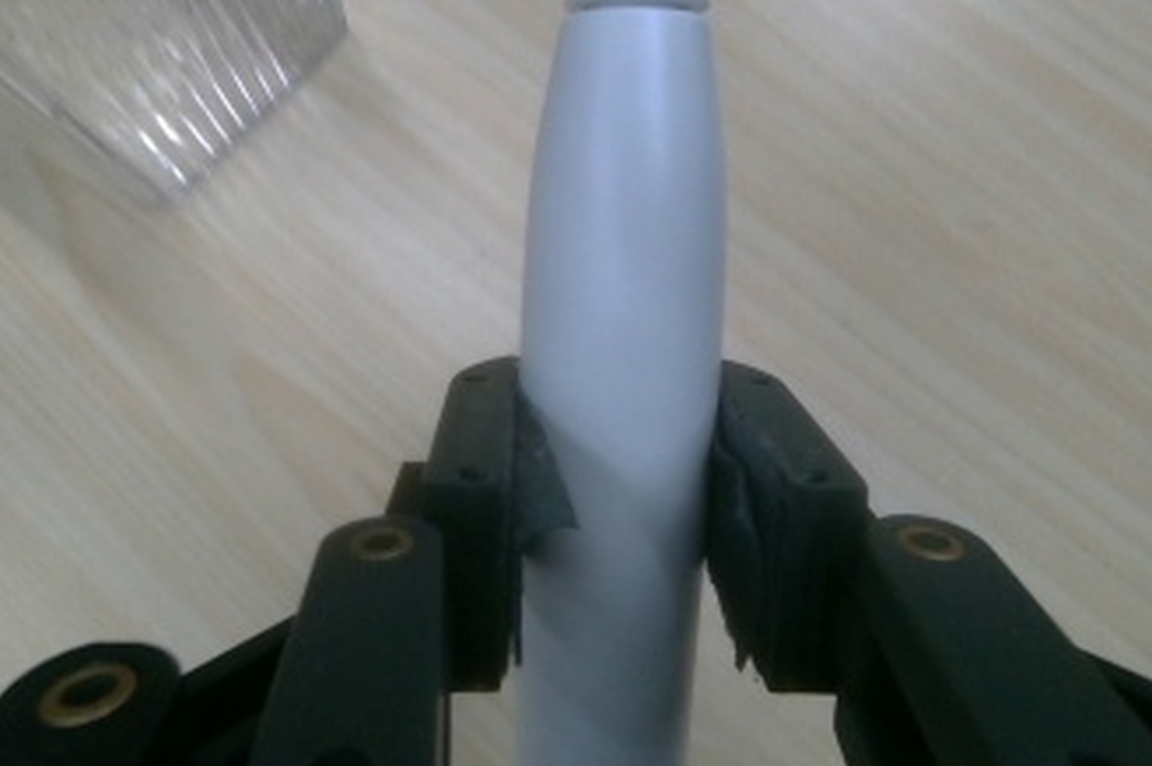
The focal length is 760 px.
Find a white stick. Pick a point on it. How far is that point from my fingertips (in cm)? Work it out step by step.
Where the fingertips would meet: pixel (598, 411), depth: about 11.2 cm
White stick: pixel (625, 278), depth: about 8.3 cm
Ahead = object depth - fingertip depth = 8.3 - 11.2 = -2.9 cm
Right of the fingertips: about 0.1 cm
Down from the fingertips: about -1.6 cm
Total distance = sqrt(ahead^2 + right^2 + down^2) = sqrt((-2.9)^2 + 0.1^2 + (-1.6)^2) = 3.3 cm
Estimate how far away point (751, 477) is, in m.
0.08
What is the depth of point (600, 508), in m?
0.09
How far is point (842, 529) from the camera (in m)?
0.07
